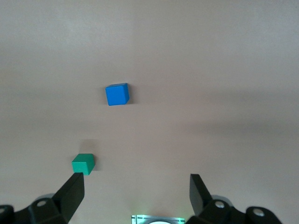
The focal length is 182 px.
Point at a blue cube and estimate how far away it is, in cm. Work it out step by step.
Pixel: (117, 94)
Edges: (106, 95), (128, 93)
Size in the image = √((128 − 106)² + (95 − 93)²) = 22 px
True size ≈ 6.2 cm
Distance from the camera = focal length × true size / size in the image = 182 × 6.2 / 22 = 51.3 cm
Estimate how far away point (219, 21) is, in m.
0.44
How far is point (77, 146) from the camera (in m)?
0.58
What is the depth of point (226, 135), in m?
0.54
